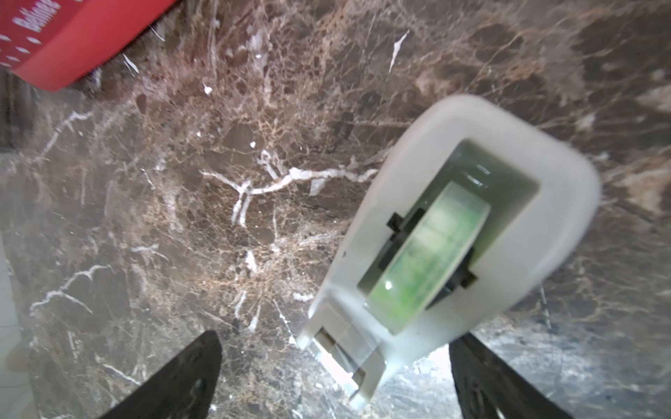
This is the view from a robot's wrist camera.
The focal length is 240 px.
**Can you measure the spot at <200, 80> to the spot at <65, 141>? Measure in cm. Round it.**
24cm.

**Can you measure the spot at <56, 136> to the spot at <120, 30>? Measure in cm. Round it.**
21cm.

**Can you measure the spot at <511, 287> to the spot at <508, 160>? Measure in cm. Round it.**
3cm.

